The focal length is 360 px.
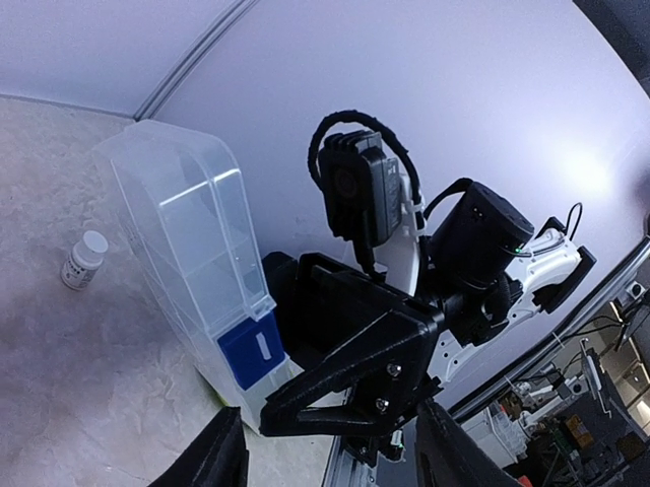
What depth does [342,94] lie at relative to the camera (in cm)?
68.5

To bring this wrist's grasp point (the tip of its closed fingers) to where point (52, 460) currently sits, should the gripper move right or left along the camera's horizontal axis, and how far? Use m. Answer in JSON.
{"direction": "left", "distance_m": 0.200}

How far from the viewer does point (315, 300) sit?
21.3cm

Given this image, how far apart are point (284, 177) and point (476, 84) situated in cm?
44.2

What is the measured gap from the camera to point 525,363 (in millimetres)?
686

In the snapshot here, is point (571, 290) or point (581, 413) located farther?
point (581, 413)

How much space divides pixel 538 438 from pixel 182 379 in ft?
13.977

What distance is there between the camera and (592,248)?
2.093 ft

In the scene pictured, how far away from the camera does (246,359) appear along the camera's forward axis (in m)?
0.106

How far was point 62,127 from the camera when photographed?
44.7 centimetres

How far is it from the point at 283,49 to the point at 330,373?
0.732 meters

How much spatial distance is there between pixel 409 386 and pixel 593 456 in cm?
398.8

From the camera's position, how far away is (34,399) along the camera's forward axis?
19.3cm

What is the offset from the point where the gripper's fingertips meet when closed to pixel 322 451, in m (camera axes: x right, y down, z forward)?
(-0.006, 0.226, 0.328)

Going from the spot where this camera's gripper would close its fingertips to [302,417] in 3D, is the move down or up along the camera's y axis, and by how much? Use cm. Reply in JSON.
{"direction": "down", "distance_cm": 1.9}

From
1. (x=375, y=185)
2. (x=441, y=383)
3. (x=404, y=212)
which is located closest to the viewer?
(x=375, y=185)

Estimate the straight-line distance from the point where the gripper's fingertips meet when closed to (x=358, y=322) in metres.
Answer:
0.095

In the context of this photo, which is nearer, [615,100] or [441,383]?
[441,383]

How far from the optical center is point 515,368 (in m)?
0.699

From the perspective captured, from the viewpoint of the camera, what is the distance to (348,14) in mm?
652

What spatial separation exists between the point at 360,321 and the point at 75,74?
65.6cm

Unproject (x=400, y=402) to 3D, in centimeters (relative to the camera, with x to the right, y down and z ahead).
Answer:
(3.5, 7.5, 15.7)

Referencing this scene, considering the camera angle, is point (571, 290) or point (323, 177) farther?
point (571, 290)

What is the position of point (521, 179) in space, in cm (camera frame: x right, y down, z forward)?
(39.6, -13.2, 64.8)

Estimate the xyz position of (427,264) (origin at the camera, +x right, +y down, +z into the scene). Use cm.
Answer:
(5.6, 1.1, 19.5)

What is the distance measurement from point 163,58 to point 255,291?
2.500ft

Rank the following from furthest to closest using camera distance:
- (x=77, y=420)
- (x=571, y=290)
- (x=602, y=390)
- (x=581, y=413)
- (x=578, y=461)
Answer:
1. (x=581, y=413)
2. (x=578, y=461)
3. (x=602, y=390)
4. (x=571, y=290)
5. (x=77, y=420)
